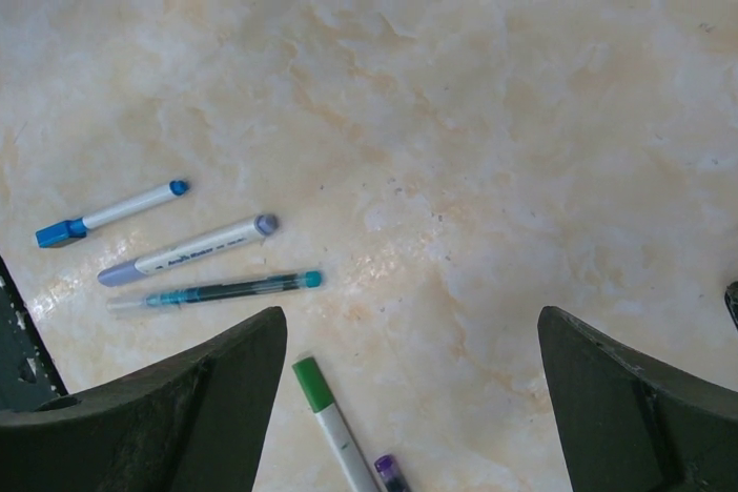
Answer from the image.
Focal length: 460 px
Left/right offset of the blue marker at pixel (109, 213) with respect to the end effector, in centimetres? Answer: Best guess: 19.5 centimetres left.
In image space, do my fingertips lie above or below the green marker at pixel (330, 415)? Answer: The fingertips appear above the green marker at pixel (330, 415) in the picture.
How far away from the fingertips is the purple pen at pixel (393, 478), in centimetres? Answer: The purple pen at pixel (393, 478) is 14.9 centimetres away.
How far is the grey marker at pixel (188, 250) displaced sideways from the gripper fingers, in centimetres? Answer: Probably 13.7 centimetres left.
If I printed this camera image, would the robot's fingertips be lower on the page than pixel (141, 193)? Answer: Yes.
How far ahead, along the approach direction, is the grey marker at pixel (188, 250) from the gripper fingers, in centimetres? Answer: It's 9.8 centimetres.
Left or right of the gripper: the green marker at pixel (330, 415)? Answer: Left.
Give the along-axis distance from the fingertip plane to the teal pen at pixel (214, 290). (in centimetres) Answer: Roughly 7.9 centimetres ahead of the tips.
